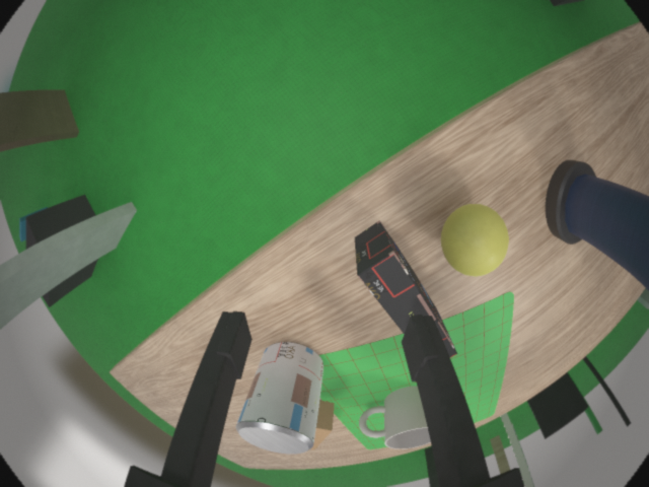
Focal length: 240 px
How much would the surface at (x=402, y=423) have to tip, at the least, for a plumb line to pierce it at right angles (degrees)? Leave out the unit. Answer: 88
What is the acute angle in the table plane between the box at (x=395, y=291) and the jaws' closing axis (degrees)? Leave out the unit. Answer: 51
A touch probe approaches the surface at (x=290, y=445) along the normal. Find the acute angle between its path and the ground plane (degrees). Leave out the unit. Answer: 90
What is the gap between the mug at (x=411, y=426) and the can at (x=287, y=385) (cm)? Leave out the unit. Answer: 8
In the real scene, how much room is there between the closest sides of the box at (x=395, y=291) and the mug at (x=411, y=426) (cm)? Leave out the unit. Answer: 12
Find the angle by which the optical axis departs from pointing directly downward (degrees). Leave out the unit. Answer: 22
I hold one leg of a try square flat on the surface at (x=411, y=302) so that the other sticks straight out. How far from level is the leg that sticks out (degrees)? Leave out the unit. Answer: 90
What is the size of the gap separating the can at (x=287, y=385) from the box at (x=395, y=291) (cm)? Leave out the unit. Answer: 11
